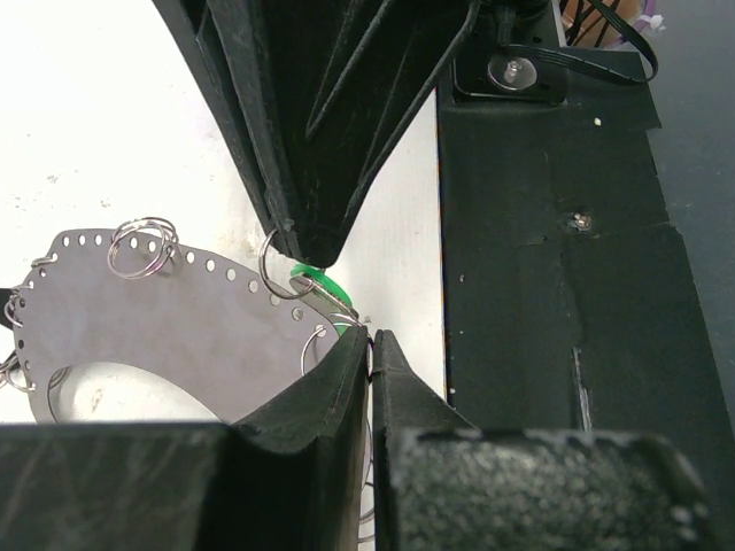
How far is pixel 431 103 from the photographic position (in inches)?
11.73

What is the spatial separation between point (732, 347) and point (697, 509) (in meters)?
0.27

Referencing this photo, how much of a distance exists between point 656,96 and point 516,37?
0.10 m

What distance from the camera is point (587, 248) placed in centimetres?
25.9

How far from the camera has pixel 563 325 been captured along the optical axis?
24.1 cm

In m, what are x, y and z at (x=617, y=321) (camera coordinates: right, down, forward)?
(0.125, 0.023, 0.242)

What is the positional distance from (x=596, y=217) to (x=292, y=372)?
0.638 feet

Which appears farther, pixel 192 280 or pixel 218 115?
pixel 192 280

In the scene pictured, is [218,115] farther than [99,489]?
Yes

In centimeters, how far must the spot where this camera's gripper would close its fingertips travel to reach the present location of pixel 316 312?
2.0

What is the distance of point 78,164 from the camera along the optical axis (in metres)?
0.27

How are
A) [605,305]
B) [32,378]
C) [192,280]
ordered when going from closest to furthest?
[192,280]
[32,378]
[605,305]

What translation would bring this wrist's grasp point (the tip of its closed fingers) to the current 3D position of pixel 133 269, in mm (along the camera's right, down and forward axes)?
(-88, -21, 38)

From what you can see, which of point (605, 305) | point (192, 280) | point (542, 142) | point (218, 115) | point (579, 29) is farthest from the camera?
point (579, 29)

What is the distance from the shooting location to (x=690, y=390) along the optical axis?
0.23m

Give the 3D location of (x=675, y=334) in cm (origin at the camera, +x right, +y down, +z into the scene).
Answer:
(15.4, 3.0, 24.0)

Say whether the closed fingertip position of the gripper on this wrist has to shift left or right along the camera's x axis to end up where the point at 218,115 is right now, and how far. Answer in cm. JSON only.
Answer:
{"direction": "left", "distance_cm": 3.9}

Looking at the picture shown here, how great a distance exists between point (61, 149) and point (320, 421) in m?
0.27

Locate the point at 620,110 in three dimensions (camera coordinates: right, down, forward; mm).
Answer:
(156, -101, 299)

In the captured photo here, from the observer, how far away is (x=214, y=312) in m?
0.17

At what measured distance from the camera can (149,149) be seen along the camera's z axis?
0.28 meters

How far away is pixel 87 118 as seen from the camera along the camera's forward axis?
28.8cm

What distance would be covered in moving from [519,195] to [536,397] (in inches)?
4.36

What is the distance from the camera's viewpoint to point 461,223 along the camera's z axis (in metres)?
0.26

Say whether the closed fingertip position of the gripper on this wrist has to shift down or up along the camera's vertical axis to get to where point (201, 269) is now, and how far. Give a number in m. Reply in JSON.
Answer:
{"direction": "up", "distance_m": 0.021}

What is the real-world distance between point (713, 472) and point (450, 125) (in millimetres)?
220

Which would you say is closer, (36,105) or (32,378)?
(32,378)
